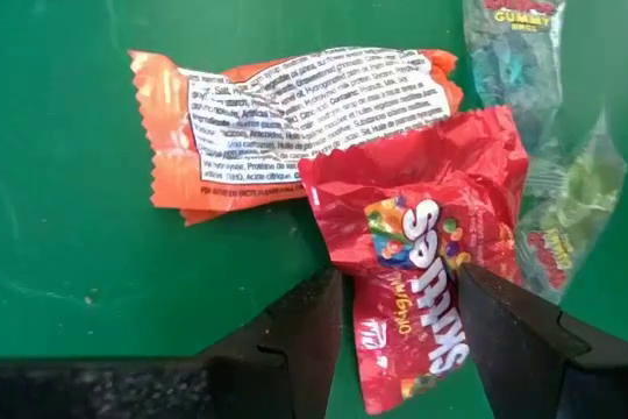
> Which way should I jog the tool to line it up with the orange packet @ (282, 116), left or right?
The answer is left.
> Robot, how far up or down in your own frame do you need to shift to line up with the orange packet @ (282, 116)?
4.7 centimeters up in the wrist view.
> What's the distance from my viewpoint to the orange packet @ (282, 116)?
The camera is 8.2 centimeters from the orange packet @ (282, 116).
